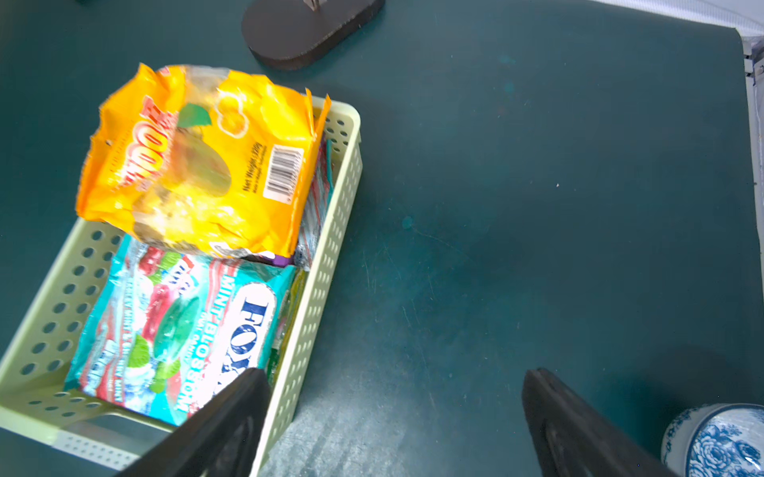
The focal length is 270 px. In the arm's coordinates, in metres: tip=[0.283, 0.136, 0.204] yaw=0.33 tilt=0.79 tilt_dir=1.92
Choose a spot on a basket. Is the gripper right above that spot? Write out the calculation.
Basket: at (75, 423)
Where the gripper would land: (393, 348)
Gap right in the picture ≈ -0.231 m
Gap up in the picture ≈ -0.046 m
Picture right, in the arm's axes = (cos(yaw), sin(yaw)) = (cos(0.33), sin(0.33)) = (0.946, 0.324)
Picture up, in the arm's axes = (-sin(yaw), cos(yaw)) = (-0.324, 0.946)
Move = gap right × picture right + gap up × picture up = -0.231 × (0.946, 0.324) + (-0.046) × (-0.324, 0.946) = (-0.204, -0.118) m
New position = tip + move = (0.283, 0.136) + (-0.204, -0.118) = (0.079, 0.018) m
Length of the move = √((-0.204)² + (-0.118)²) = 0.236 m
Lined up (within 0.02 m)? 0.236 ≥ 0.02, so no
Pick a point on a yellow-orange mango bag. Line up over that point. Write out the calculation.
Yellow-orange mango bag: at (200, 163)
Where the gripper would land: (393, 348)
Gap right in the picture ≈ -0.147 m
Gap up in the picture ≈ 0.126 m
Picture right, in the arm's axes = (cos(yaw), sin(yaw)) = (cos(0.33), sin(0.33)) = (0.946, 0.324)
Picture up, in the arm's axes = (-sin(yaw), cos(yaw)) = (-0.324, 0.946)
Move = gap right × picture right + gap up × picture up = -0.147 × (0.946, 0.324) + 0.126 × (-0.324, 0.946) = (-0.180, 0.072) m
New position = tip + move = (0.283, 0.136) + (-0.180, 0.072) = (0.103, 0.208) m
Length of the move = √((-0.180)² + 0.072²) = 0.194 m
Lined up before moving (within 0.02 m)? 0.194 ≥ 0.02, so no
